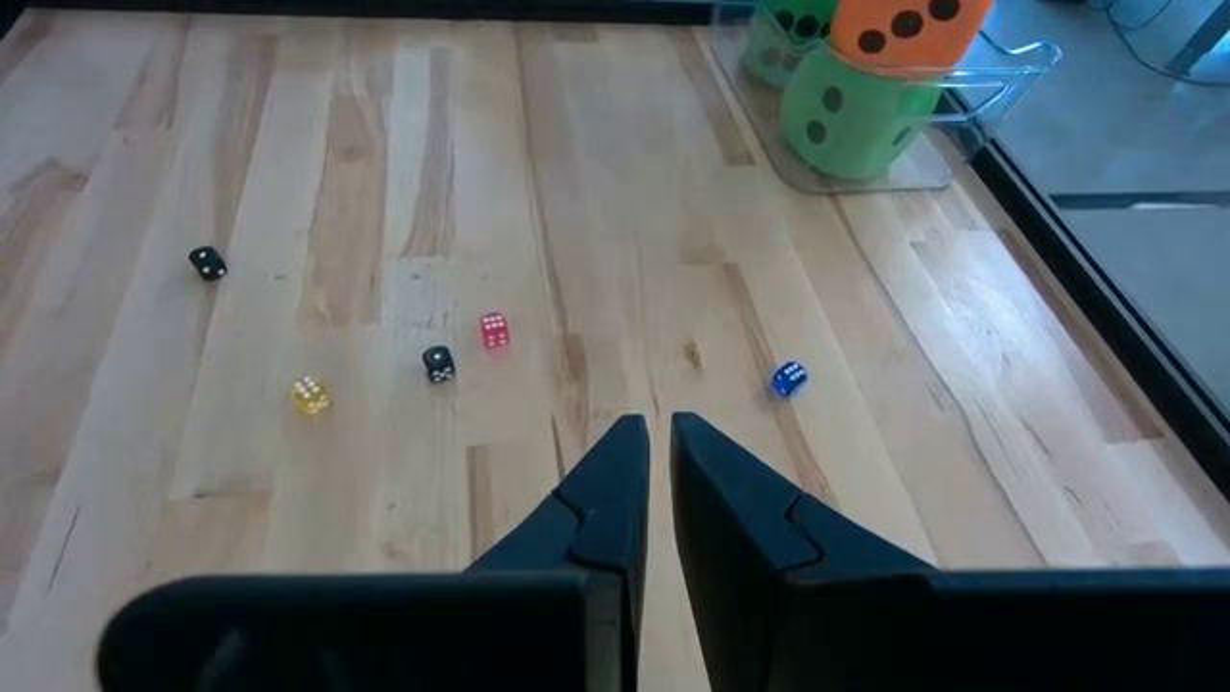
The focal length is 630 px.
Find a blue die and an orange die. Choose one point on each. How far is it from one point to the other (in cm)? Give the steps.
Blue die: at (792, 373), depth ≈ 34.1 cm
Orange die: at (890, 31), depth ≈ 36.4 cm
Offset in the image plane ≈ 20.9 cm
Depth offset = 36.4 − 34.1 = 2.3 cm
Total distance = √(offset in the image plane² + depth offset²) = √(20.9² + 2.3²) = 21.0 cm
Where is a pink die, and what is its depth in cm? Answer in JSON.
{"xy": [492, 325], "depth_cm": 34.3}
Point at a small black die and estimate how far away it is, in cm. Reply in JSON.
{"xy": [206, 260], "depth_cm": 34.2}
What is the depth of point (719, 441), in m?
0.094
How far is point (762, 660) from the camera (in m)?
0.064
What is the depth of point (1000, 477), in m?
0.332
